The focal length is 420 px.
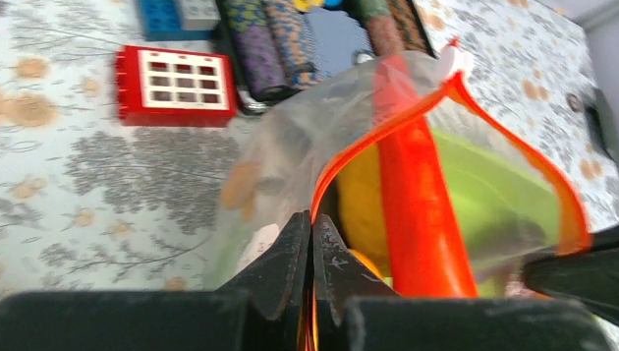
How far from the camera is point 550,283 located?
18.8 centimetres

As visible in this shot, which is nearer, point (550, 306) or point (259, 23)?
point (550, 306)

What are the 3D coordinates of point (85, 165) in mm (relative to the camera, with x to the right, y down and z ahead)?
(-186, -8, 354)

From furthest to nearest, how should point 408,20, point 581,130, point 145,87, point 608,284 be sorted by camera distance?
point 581,130 > point 408,20 > point 145,87 > point 608,284

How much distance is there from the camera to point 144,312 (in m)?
0.03

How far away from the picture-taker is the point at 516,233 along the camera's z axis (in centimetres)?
19.8

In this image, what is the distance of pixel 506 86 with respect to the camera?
69.9cm

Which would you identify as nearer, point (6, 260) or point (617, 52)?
point (6, 260)

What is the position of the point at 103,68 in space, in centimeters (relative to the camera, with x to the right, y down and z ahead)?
(-18.7, -9.7, 38.3)

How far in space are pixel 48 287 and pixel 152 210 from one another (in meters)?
0.10

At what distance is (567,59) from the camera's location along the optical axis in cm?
84.0

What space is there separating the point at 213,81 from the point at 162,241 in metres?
0.15

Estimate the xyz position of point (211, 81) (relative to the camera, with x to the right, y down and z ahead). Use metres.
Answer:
(-0.091, -0.088, 0.396)

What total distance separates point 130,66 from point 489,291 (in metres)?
0.33

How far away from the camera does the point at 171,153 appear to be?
1.288 feet

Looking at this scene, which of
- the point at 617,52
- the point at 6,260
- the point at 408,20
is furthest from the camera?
the point at 617,52

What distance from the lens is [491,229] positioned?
206 mm

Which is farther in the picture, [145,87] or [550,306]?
[145,87]

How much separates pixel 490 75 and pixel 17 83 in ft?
2.11

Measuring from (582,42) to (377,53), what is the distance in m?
0.65

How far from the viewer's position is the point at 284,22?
444mm

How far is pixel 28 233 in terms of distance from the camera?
12.67 inches

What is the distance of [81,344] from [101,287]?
0.34m
